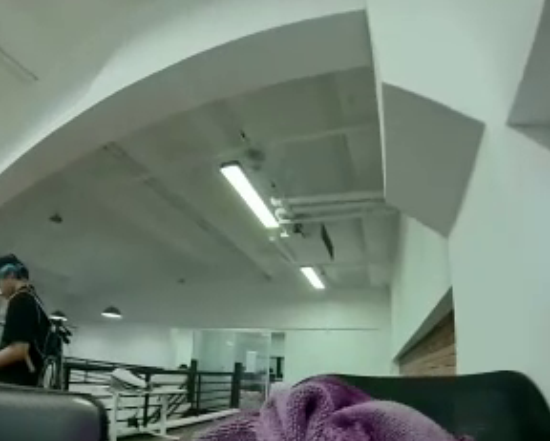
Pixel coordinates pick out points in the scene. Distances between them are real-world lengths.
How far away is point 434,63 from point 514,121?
0.213 m

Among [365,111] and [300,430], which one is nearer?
[300,430]

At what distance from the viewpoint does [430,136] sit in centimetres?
52.8

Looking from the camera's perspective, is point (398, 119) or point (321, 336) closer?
point (398, 119)

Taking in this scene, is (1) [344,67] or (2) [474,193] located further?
(1) [344,67]

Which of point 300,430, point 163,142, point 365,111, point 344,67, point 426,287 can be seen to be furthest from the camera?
point 163,142

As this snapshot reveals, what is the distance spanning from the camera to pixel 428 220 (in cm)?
73.7

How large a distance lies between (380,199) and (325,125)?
35.91 inches

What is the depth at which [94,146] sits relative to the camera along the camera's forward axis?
1.503 metres

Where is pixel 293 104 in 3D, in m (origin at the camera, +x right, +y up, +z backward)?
(0.143, 1.005, -2.548)

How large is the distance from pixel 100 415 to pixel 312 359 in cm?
506.6

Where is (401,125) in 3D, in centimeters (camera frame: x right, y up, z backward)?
(24.8, 20.3, -56.8)

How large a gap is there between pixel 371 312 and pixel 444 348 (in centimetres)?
337.4

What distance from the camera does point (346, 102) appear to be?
94.62 inches

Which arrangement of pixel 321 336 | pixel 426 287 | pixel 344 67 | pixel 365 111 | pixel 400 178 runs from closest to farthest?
pixel 400 178
pixel 344 67
pixel 426 287
pixel 365 111
pixel 321 336

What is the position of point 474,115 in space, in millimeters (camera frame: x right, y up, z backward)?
(319, 194, -430)

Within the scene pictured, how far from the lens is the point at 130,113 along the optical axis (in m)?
1.330

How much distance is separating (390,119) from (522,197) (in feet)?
1.031

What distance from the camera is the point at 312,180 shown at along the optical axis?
338.6 cm

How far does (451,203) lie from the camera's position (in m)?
0.609

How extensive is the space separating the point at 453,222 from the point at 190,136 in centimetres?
282.1

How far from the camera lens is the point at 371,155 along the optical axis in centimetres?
282.2

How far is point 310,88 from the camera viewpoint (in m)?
2.389
